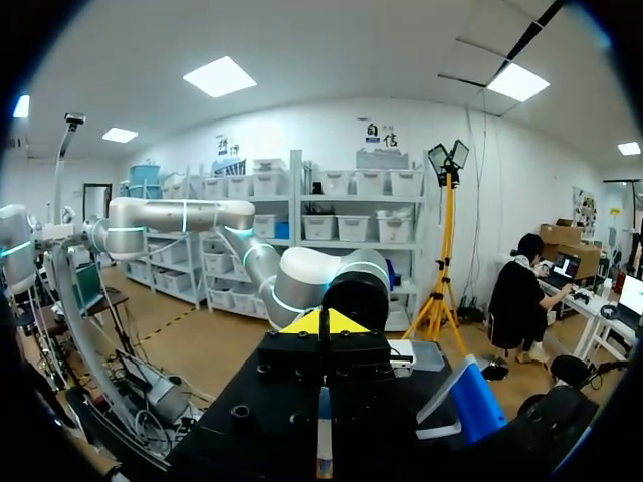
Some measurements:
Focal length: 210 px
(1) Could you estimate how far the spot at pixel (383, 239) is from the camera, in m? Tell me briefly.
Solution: Close to 1.80 meters.
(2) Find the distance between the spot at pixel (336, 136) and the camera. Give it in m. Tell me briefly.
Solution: That's 2.26 meters.
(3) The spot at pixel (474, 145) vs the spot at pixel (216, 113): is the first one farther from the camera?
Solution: no
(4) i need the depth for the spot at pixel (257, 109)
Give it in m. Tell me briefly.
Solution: It's about 2.40 meters away.
